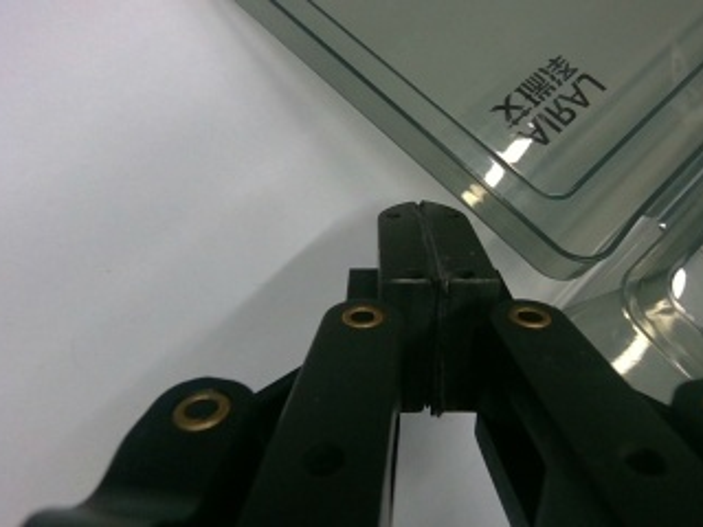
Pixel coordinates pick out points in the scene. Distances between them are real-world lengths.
I want to know how far the point at (211, 159) is from the point at (170, 154).
=> 10 millimeters
What's the as-the-crow-flies distance from the point at (387, 102) to the point at (20, 27)?
=> 93 millimeters
What distance separates the point at (211, 159) from the camera?
=> 118 millimeters
Tell me the distance from the viewpoint to the point at (387, 102).
=> 121 millimeters
Range to the point at (20, 27)?
=> 123 millimeters
For this image, determine the depth of the point at (587, 411).
=> 56 millimeters
depth of the point at (170, 154)
=> 118 millimeters
